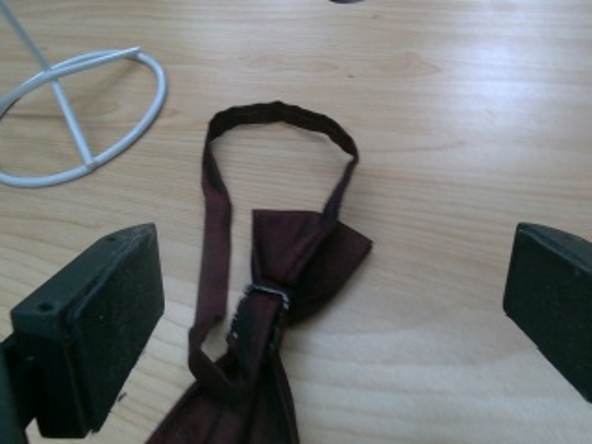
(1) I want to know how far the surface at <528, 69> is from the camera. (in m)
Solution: about 0.241 m
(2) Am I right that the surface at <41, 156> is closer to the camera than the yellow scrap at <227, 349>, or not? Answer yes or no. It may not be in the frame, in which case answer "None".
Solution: None
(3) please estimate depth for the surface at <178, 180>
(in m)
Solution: about 0.237 m
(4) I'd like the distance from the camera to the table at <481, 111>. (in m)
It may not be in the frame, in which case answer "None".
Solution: about 0.228 m
